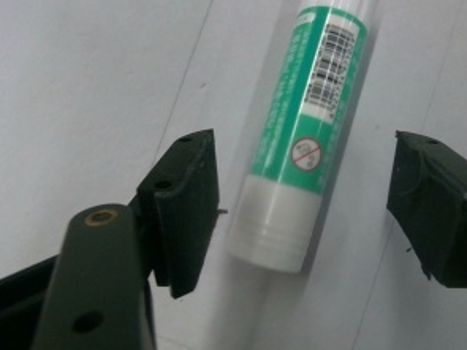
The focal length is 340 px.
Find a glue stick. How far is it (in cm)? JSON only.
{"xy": [285, 179], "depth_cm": 10.2}
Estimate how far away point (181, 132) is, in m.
0.131
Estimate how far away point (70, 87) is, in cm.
13.5
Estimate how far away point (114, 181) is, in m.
0.131
